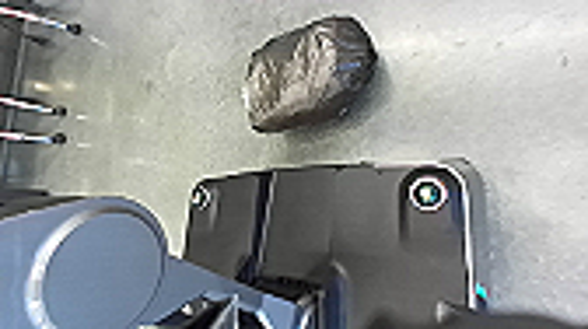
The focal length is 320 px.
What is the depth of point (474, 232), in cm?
49.0
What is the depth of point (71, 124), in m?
1.847
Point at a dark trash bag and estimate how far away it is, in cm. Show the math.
Pixel: (313, 64)
Edge pixels: (246, 95), (376, 52)
Span in the image = sqrt((376 - 246)^2 + (95 - 52)^2) = 137 px
Physical span ≈ 34.8 cm
Depth = focal length * physical span / span in the image = 320 * 34.8 / 137 = 81.3 cm
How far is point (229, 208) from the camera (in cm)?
75.2
